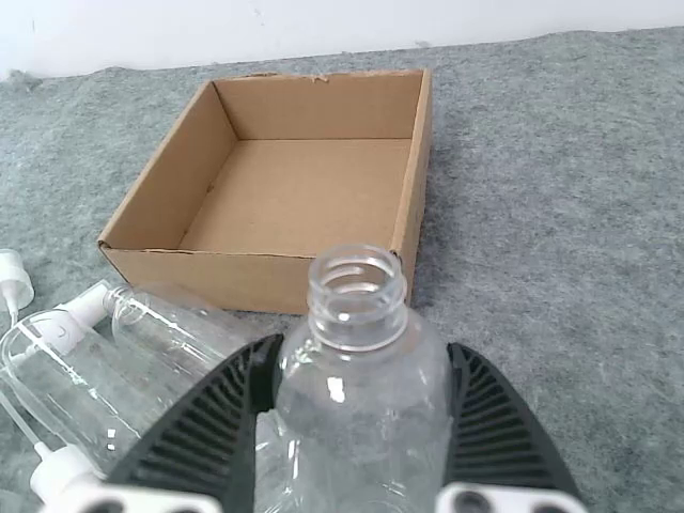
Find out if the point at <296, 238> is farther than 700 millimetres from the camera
No
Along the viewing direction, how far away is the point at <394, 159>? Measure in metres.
Its depth is about 0.329 metres.
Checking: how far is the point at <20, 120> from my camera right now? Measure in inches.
That's 19.2 inches.
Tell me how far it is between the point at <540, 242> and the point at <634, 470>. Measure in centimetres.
About 11.8 centimetres apart.
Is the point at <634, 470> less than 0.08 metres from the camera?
No
